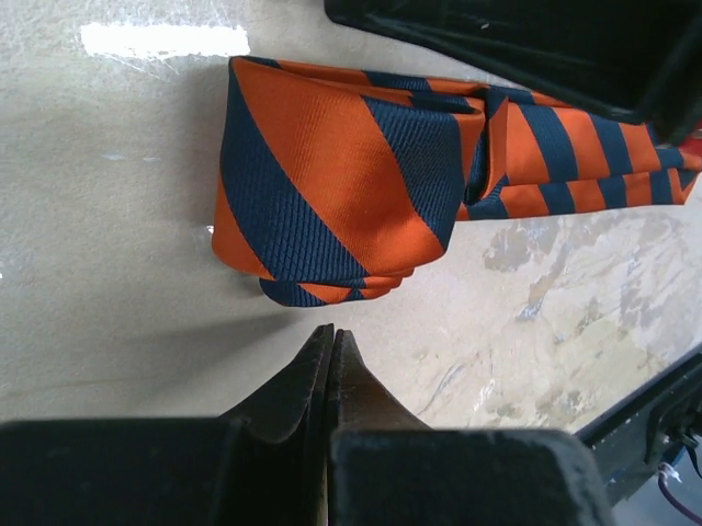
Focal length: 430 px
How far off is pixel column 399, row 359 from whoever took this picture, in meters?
It's about 0.204m away.

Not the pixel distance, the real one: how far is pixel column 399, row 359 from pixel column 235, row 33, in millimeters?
About 149mm.

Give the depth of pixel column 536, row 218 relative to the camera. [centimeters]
Its depth is about 22.8cm.

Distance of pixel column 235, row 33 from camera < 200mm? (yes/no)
Yes.

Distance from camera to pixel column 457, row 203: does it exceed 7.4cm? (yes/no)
Yes.

